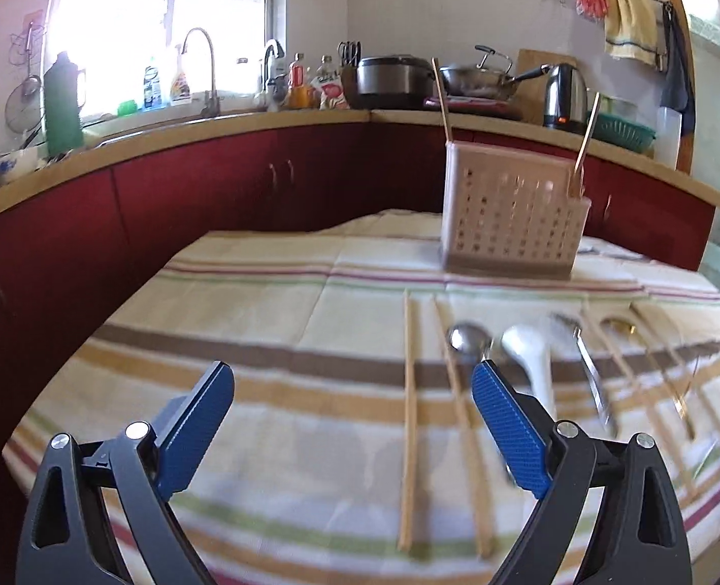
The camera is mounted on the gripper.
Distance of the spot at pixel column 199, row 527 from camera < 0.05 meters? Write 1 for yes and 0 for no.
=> 0
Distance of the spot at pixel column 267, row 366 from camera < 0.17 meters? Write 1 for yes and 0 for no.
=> 0
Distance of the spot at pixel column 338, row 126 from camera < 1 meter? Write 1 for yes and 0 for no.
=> 1
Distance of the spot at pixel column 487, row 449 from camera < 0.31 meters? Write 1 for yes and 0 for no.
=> 1
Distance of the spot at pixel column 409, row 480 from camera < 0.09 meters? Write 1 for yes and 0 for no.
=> 0
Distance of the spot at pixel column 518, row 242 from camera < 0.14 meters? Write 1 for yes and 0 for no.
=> 0
